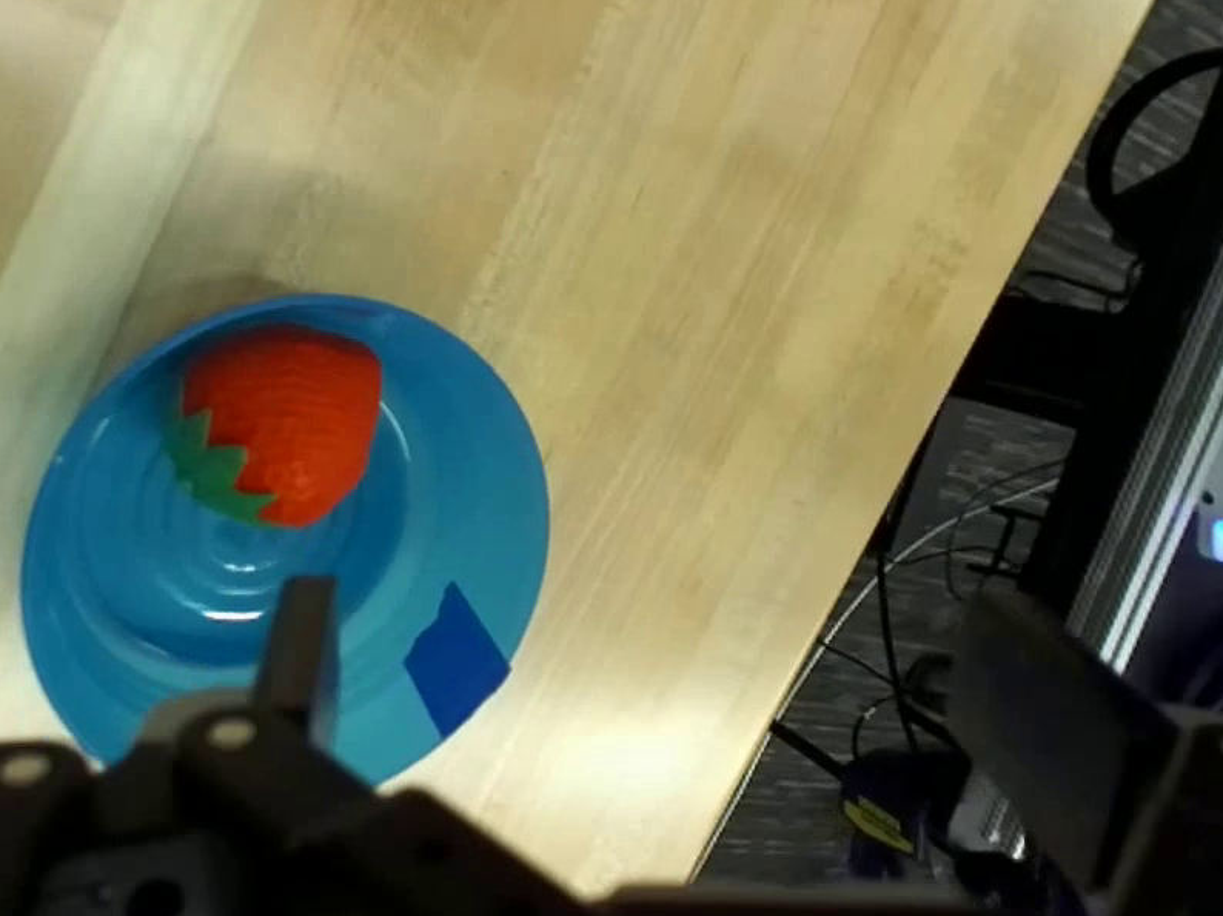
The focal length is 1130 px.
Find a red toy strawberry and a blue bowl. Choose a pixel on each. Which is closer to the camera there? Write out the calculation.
Red toy strawberry: pixel (305, 411), depth ≈ 24.3 cm
Blue bowl: pixel (459, 456), depth ≈ 28.7 cm
Depths: 24.3 < 28.7
Answer: red toy strawberry
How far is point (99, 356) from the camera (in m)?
0.263
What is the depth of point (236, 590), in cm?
29.5
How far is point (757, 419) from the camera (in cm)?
35.6
